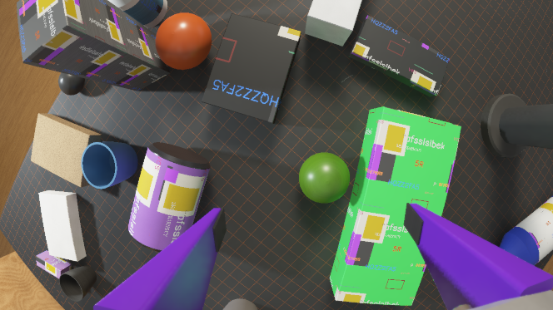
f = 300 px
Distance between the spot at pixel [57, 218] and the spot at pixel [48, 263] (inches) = 3.5
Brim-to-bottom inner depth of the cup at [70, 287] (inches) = 1.9
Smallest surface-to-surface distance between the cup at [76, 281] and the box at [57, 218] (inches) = 0.5
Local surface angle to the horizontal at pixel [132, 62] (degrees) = 90
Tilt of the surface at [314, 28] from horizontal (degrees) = 90
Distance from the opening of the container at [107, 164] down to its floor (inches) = 2.2
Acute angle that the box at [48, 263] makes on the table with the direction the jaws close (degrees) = 15
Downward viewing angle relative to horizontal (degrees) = 84
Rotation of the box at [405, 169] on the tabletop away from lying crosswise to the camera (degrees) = 78
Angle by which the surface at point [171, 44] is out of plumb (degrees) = 68
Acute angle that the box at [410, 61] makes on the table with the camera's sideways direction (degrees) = 24
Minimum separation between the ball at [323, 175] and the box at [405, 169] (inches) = 0.5
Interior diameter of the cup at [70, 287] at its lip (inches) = 1.7
